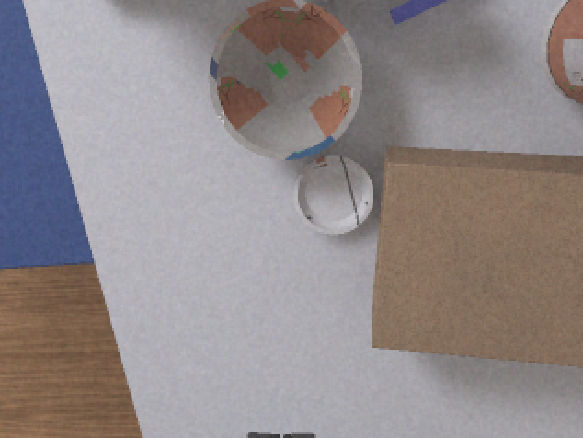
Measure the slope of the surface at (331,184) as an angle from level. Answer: About 0°.
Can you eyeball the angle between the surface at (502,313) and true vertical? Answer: About 90°.
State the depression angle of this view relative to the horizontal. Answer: About 73°.
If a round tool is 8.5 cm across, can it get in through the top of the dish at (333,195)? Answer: Nope.
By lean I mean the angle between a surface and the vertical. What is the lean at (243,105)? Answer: About 38°.
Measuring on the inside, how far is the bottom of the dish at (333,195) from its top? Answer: About 0.8 cm.
